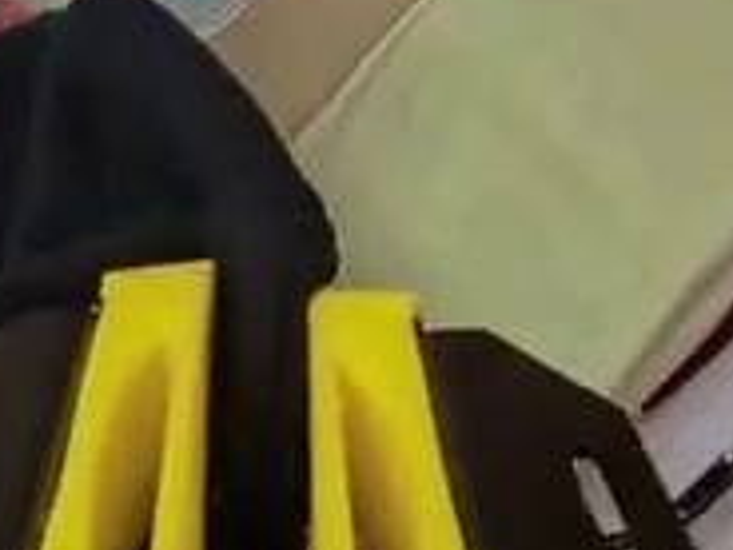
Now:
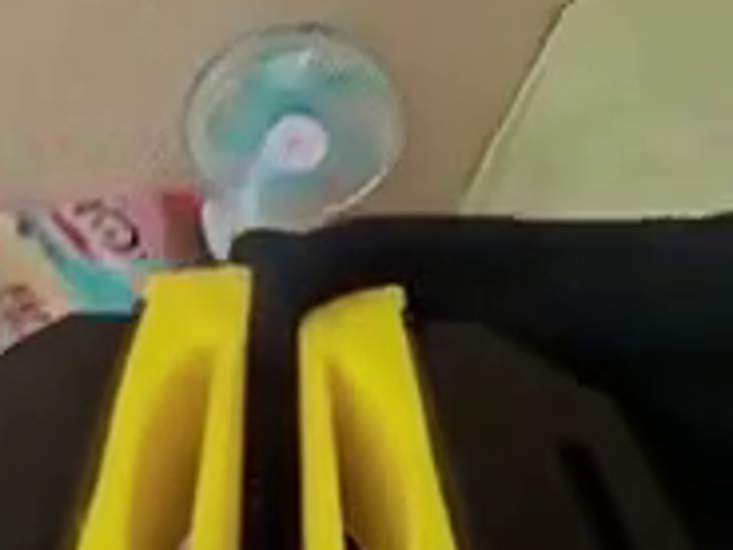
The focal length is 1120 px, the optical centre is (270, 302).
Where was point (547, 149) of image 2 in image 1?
[421, 71]
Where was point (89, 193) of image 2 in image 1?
out of view
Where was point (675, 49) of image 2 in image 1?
[579, 15]
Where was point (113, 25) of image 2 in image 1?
out of view
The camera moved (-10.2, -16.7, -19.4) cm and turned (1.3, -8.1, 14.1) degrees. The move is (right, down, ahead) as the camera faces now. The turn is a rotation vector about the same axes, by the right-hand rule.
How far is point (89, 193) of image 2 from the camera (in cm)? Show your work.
Same point in image 1: out of view, so can't triangulate
Depth ~ 191.0 cm
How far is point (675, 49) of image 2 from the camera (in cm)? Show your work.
Same point in image 1: (579, 15)
Lens distortion: too large to triangulate
Depth ~ 236.9 cm
